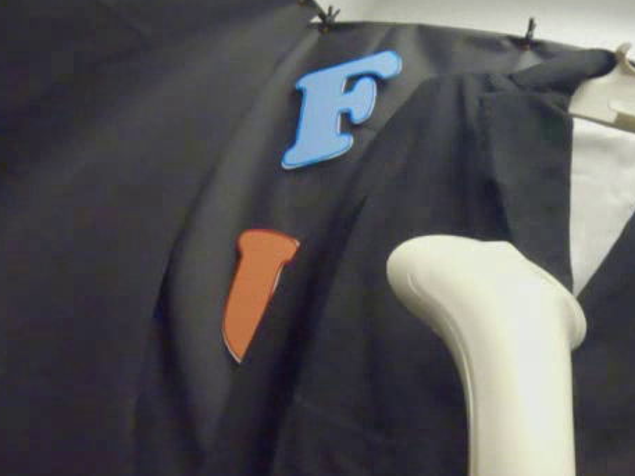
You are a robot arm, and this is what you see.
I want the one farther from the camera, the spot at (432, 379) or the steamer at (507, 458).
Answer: spot at (432, 379)
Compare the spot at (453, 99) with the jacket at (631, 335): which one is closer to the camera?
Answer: jacket at (631, 335)
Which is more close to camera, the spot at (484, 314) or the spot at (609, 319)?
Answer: spot at (484, 314)
